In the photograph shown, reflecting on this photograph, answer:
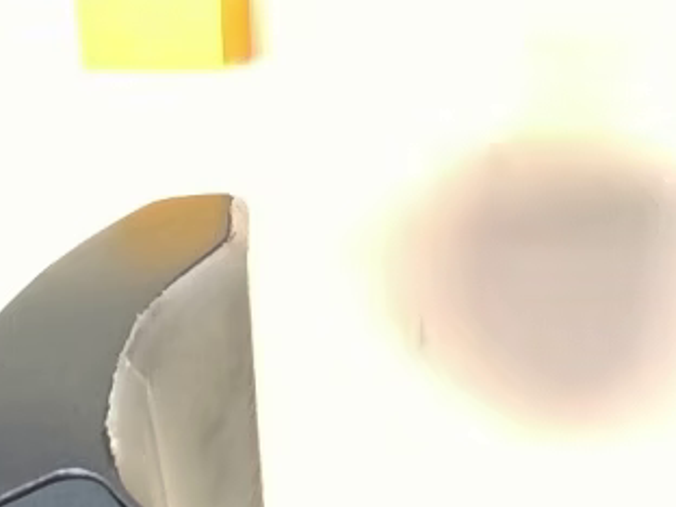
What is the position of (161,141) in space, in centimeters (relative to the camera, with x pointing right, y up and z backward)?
(-5.8, 3.6, -27.3)

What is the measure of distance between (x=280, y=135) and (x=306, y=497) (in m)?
0.137

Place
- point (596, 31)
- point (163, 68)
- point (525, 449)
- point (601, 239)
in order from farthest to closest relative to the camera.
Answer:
1. point (525, 449)
2. point (601, 239)
3. point (596, 31)
4. point (163, 68)

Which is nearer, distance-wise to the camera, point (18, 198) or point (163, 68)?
point (163, 68)

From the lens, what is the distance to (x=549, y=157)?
26.5 cm

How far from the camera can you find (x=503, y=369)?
0.290 m

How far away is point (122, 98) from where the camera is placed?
0.880 ft

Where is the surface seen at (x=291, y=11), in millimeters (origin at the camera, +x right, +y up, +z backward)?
(-14, 72, -256)

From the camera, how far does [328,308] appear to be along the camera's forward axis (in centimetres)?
28.8

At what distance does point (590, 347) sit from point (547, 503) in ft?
0.205

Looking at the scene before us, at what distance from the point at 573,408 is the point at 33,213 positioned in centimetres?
19.6

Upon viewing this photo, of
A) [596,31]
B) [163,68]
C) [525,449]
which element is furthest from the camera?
[525,449]

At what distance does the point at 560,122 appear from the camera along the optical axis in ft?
0.857

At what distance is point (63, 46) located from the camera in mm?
264

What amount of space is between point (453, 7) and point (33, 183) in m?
0.148

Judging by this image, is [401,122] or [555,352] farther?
[555,352]

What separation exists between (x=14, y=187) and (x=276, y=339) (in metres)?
0.105

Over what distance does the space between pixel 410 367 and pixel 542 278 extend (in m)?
0.053

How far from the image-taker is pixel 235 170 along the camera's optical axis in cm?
27.4

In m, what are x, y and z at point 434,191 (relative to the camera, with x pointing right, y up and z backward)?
(0.029, 0.019, -0.271)

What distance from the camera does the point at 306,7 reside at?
25.5 centimetres

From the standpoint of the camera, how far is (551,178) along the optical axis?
267 mm
